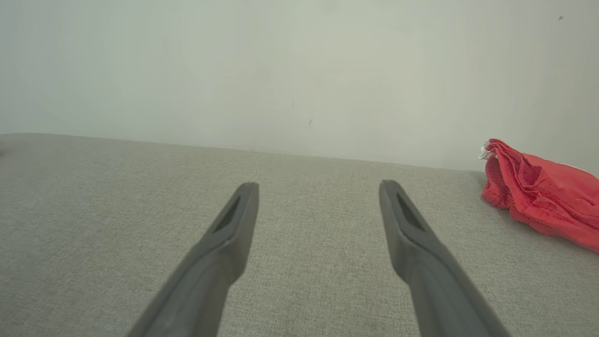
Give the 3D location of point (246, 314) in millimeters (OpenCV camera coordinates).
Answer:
(-36, 98, 201)

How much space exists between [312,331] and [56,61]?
741 millimetres

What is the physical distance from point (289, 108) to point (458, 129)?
0.304 metres

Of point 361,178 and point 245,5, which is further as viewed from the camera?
point 245,5

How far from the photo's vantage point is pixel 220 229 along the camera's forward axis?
3.50 inches

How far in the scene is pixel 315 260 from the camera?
240 millimetres

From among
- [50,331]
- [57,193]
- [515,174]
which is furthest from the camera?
[57,193]

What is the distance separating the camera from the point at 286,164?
1.334 ft

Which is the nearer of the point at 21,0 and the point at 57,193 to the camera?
the point at 57,193

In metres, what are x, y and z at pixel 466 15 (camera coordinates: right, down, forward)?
(0.251, -0.232, 0.436)

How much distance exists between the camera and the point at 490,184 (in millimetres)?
317

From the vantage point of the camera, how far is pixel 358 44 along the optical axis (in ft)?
1.615

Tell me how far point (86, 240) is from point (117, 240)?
0.087ft

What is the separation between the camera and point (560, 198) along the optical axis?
0.813 feet

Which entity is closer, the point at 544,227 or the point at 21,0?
the point at 544,227

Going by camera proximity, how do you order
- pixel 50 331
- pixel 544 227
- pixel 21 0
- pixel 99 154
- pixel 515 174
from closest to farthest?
pixel 50 331 < pixel 544 227 < pixel 515 174 < pixel 99 154 < pixel 21 0

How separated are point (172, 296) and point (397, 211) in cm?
6.4

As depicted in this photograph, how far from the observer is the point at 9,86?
69.6cm

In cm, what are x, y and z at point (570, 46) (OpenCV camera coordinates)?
(40.8, -18.6, 41.3)

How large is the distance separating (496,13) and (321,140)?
34.1 centimetres

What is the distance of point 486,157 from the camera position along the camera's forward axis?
0.361 meters

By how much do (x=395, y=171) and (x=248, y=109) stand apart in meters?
0.317

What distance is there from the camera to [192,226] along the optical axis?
28.2 centimetres
